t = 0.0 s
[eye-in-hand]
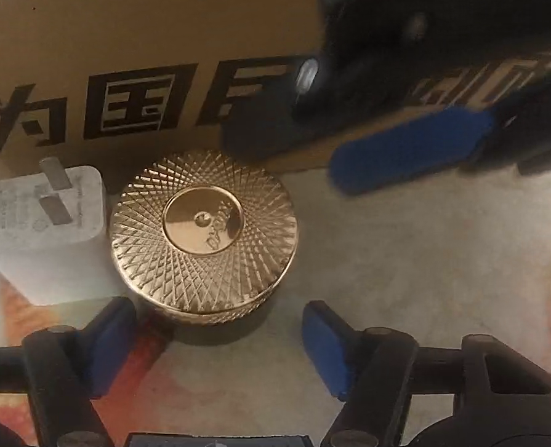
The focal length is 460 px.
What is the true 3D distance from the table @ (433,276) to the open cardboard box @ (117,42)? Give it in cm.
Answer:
15.2 cm
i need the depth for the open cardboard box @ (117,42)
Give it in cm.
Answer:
12.0 cm
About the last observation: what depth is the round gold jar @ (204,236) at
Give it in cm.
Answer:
13.6 cm
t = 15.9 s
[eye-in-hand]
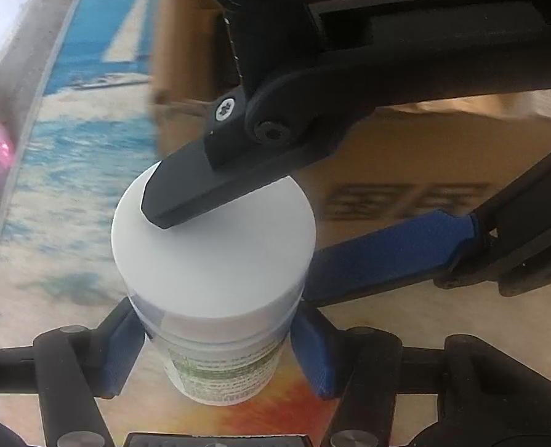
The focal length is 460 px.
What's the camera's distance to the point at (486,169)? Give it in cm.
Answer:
22.3 cm
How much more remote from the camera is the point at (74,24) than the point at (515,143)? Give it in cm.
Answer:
15.5 cm
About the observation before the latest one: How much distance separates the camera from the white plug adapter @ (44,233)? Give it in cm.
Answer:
12.7 cm
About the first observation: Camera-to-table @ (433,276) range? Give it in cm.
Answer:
18.9 cm
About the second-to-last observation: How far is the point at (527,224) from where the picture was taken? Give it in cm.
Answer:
20.8 cm
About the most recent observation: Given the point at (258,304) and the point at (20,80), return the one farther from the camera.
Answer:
the point at (20,80)
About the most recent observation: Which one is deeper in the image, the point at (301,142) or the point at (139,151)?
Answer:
the point at (139,151)
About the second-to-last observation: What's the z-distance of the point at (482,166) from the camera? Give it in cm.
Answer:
12.8 cm
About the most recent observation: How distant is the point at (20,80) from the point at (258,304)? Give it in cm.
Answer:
113.6 cm
